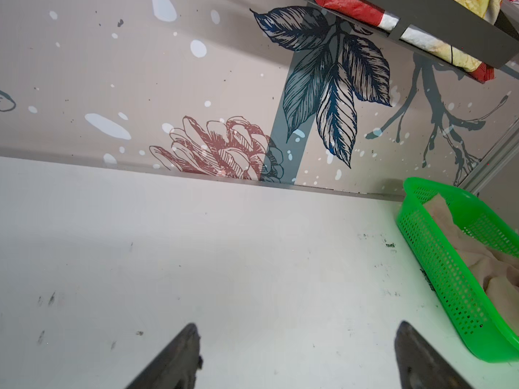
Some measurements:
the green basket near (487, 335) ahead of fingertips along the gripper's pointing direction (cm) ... 17.5
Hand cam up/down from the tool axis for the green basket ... down
